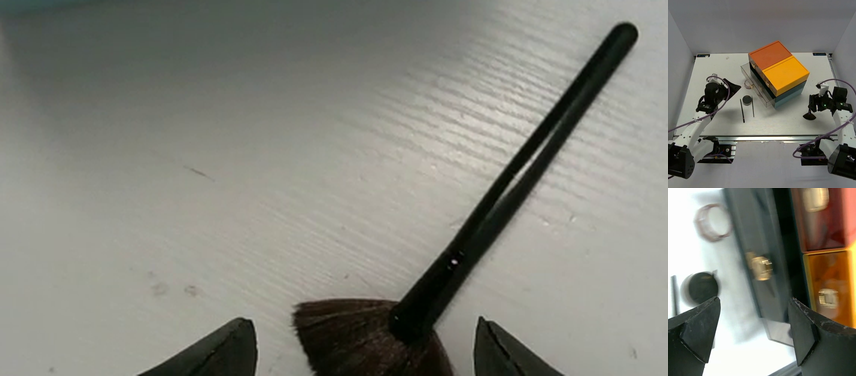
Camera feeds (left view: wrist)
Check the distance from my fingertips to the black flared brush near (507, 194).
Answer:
It's 11.1 centimeters.
